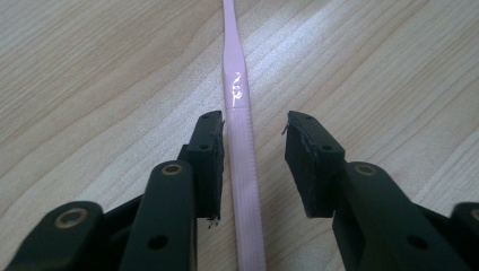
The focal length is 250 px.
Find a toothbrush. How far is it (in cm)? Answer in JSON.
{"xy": [252, 261], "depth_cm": 11.7}
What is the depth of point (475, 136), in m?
0.131
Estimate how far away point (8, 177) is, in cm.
12.1
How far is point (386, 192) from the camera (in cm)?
6.4
